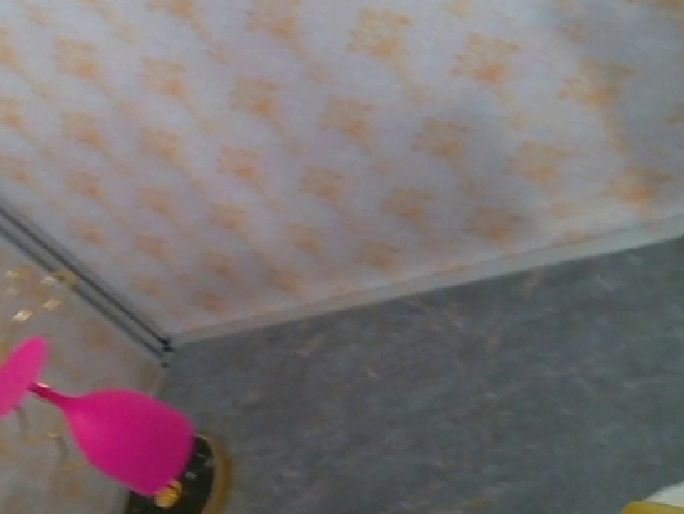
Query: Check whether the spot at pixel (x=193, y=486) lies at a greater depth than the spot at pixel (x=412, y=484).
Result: Yes
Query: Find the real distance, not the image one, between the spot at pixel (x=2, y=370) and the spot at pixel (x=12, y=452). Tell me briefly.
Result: Somewhere around 0.344 metres.
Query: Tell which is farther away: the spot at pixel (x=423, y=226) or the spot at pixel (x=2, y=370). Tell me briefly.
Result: The farther one is the spot at pixel (x=423, y=226).
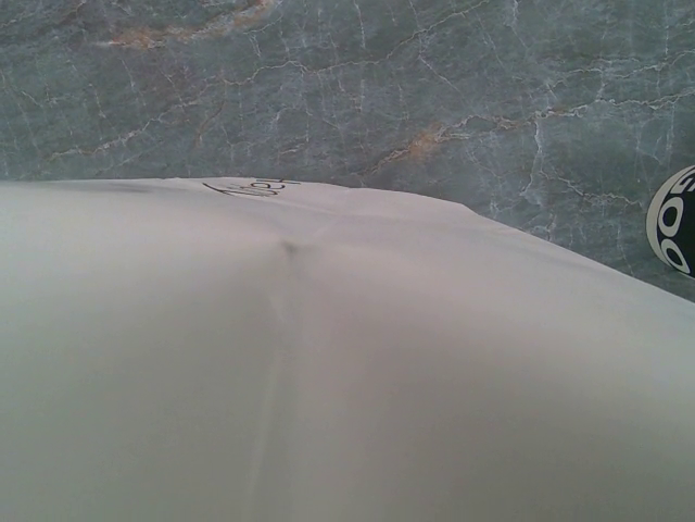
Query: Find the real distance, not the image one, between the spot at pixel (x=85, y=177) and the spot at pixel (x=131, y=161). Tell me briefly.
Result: Somewhere around 0.030 metres.
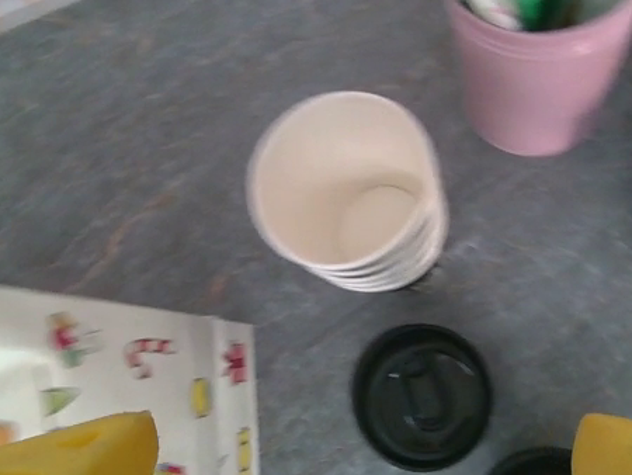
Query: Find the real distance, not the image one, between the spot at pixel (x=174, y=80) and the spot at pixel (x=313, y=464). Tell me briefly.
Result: Somewhere around 0.362 metres.
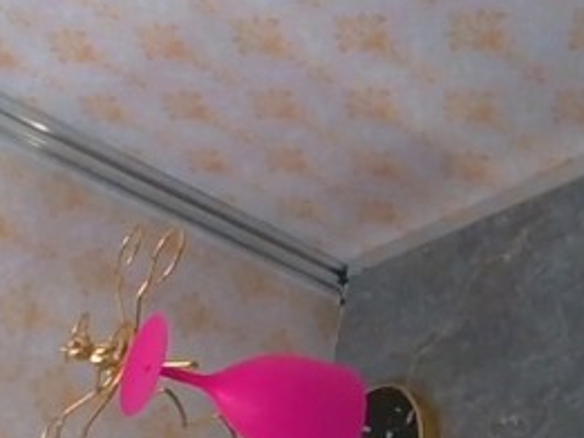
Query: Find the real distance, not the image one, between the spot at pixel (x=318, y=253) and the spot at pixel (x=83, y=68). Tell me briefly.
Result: Somewhere around 0.378 metres.
